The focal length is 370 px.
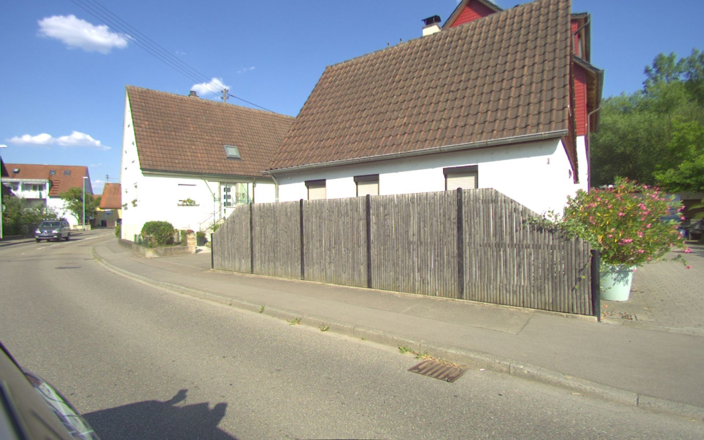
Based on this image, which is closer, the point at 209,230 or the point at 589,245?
the point at 589,245

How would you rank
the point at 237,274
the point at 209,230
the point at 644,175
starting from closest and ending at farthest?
1. the point at 237,274
2. the point at 209,230
3. the point at 644,175

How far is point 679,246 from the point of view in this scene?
6247 mm

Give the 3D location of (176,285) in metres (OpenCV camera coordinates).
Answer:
(-4.62, 1.75, 9.94)

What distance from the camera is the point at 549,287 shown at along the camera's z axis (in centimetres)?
531

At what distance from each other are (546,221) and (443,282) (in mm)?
1868

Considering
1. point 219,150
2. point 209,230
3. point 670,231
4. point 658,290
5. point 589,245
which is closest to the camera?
point 589,245

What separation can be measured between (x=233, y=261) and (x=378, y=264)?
4.79 metres

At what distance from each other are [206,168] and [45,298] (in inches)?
575

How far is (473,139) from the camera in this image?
7595 millimetres

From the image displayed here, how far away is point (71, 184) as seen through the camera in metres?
66.4

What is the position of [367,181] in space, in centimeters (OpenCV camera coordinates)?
(52, -90, 916)

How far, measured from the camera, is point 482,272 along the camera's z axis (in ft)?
19.3

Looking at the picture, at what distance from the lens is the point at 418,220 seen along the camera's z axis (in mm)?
6652

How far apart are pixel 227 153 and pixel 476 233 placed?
2124 cm

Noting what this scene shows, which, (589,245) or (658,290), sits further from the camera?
(658,290)

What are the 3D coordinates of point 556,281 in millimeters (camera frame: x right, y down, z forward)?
(2996, 873, 5232)

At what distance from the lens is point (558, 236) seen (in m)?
5.23

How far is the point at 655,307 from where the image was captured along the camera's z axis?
6.45 meters

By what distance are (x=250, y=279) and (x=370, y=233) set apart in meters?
4.14

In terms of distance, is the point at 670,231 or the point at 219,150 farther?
the point at 219,150

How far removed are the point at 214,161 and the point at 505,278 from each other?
20.9m

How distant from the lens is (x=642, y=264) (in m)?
6.34
